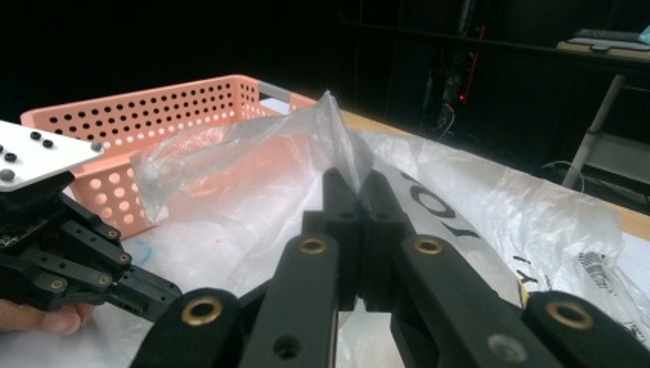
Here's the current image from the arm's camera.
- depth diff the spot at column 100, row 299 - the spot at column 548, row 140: -1.36 meters
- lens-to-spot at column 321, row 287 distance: 0.06 meters
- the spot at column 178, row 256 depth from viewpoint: 0.31 meters
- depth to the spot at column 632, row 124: 1.28 meters
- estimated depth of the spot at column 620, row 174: 1.37 meters
